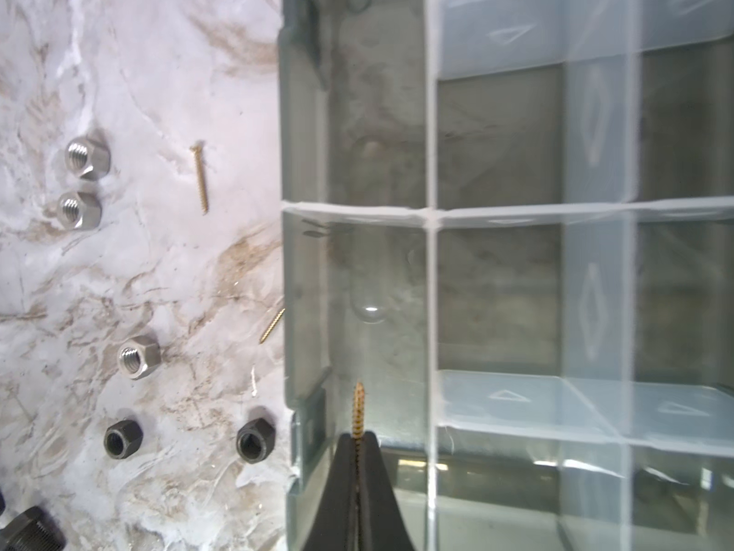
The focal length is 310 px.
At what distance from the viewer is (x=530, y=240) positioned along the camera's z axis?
15.9cm

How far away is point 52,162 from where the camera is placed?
0.730ft

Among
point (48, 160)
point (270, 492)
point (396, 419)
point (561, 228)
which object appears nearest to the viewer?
point (561, 228)

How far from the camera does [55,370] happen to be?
0.231 metres

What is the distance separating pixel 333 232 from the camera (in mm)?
181

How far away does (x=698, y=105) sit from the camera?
14.3 cm

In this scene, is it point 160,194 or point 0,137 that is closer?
point 160,194

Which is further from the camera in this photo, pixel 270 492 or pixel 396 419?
pixel 270 492

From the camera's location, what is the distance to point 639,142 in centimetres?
14.8

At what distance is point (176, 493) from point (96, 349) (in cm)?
11.3

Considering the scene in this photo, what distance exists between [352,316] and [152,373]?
0.494ft

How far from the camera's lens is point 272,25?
0.601ft

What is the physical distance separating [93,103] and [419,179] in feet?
0.769

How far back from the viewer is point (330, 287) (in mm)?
183

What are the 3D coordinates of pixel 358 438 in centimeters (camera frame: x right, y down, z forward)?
(-0.3, 4.4, 9.0)

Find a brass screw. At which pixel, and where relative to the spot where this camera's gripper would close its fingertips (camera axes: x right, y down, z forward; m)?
(358, 405), offset (0.001, -0.012, 0.003)

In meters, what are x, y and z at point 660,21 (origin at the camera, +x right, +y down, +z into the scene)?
(0.134, -0.109, 0.145)

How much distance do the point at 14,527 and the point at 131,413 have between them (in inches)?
4.85
